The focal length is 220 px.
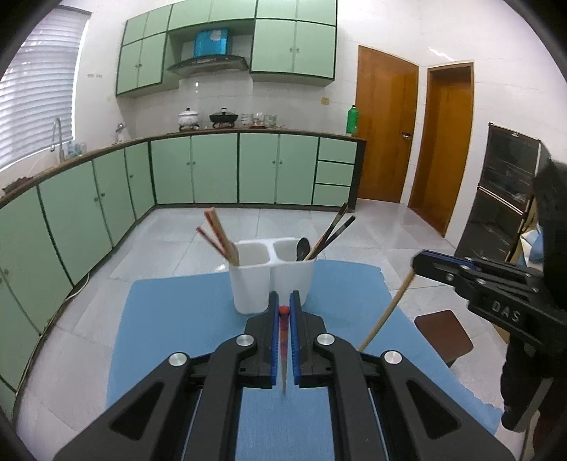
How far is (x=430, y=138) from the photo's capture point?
6.734ft

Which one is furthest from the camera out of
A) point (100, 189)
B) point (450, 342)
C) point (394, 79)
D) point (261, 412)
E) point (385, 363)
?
point (394, 79)

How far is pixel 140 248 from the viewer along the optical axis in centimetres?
140.3

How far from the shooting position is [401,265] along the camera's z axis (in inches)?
56.23

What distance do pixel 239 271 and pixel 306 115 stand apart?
2.324m

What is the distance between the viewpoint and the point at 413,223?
83.41 inches

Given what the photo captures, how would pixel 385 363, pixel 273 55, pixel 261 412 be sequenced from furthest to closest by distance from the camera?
pixel 273 55
pixel 261 412
pixel 385 363

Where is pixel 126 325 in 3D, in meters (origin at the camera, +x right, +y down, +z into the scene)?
(-0.308, 0.165, 0.322)

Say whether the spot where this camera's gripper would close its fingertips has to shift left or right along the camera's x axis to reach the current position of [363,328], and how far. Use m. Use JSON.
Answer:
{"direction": "right", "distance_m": 0.155}

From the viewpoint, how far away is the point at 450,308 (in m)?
1.033

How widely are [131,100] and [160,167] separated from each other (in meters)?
1.144

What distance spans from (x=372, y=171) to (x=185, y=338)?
2.726 m

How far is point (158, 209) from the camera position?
2023mm

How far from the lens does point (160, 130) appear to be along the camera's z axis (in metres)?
2.071

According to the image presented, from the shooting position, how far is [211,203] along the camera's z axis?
208.1 centimetres

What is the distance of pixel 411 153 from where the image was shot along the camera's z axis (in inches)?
91.15

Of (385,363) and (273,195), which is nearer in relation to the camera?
(385,363)

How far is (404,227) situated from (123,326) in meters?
2.325

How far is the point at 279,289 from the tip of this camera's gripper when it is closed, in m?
0.255

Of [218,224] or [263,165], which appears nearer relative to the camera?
[218,224]

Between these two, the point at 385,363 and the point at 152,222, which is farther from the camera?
the point at 152,222

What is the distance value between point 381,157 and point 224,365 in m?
2.850

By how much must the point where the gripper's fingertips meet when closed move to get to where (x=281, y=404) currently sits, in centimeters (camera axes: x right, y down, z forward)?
(-0.1, 19.8, 11.9)

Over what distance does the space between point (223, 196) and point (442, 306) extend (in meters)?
2.061

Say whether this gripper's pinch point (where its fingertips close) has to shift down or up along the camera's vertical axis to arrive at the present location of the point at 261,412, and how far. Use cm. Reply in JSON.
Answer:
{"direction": "down", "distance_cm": 20.5}

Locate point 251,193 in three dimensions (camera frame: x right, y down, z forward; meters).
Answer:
(-0.306, -0.469, 2.048)

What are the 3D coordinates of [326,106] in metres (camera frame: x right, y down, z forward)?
(0.489, -1.513, 2.064)
